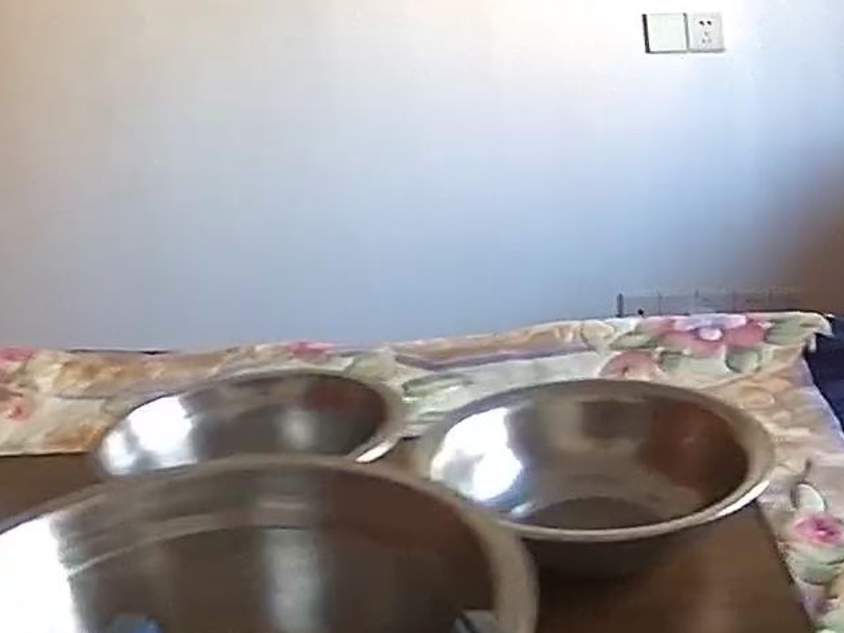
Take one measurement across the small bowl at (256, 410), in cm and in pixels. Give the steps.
Real span ~ 13.2 cm
Edges: (107, 430), (404, 410)
Apparent span = sqrt((404 - 107)**2 + (430 - 410)**2) = 298 px
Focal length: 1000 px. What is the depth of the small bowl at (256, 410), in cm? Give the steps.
Depth = focal length * real span / apparent span = 1000 * 13.2 / 298 = 44.3 cm
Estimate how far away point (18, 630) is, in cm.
29.9
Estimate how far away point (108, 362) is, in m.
1.589
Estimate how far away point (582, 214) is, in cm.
208.3
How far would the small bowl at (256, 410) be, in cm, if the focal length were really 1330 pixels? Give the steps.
Depth = focal length * real span / apparent span = 1330 * 13.2 / 298 = 58.9 cm
